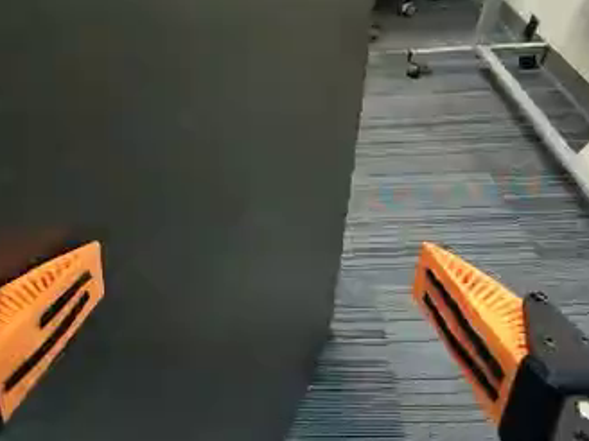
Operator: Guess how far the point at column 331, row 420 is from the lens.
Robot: Approximately 1.004 metres.
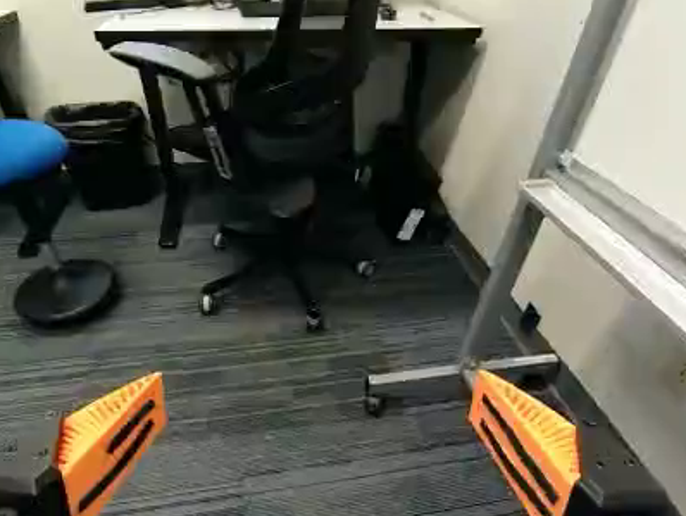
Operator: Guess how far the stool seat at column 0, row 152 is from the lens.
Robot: Approximately 0.932 metres.
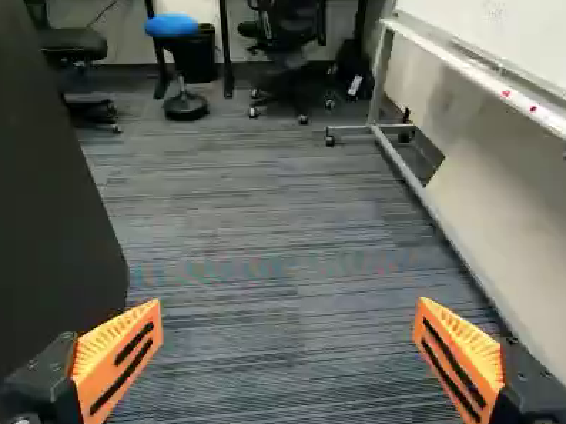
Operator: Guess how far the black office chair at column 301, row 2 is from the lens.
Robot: Approximately 2.052 metres.
